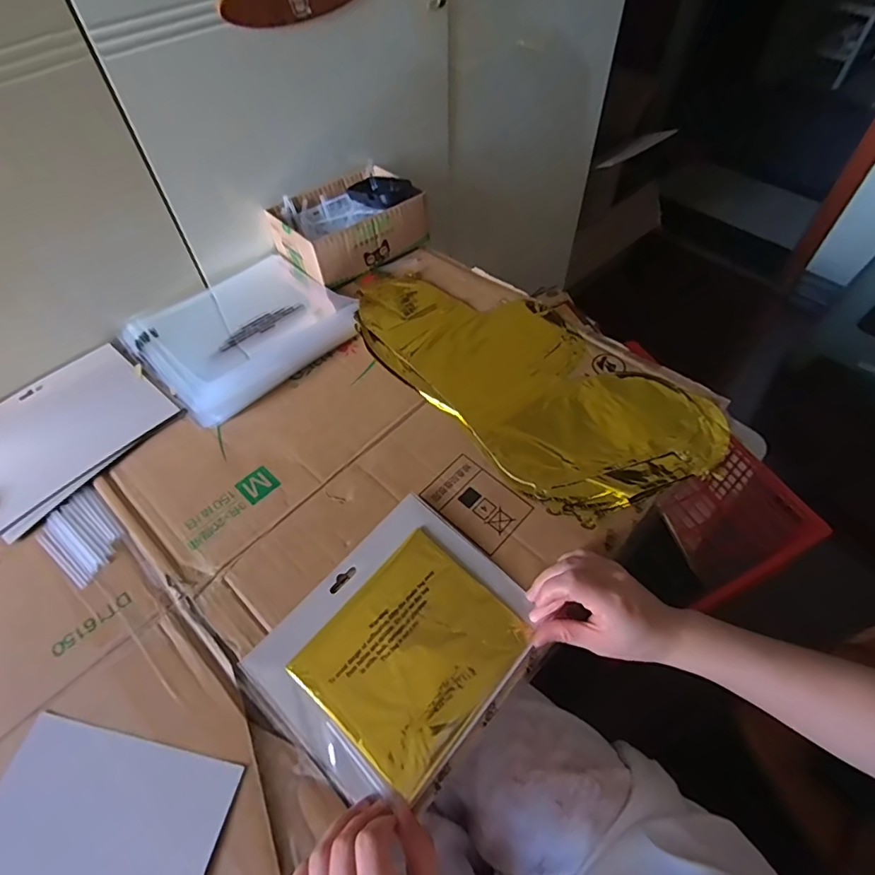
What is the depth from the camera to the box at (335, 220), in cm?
67.5
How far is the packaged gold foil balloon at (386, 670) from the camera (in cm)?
40.3
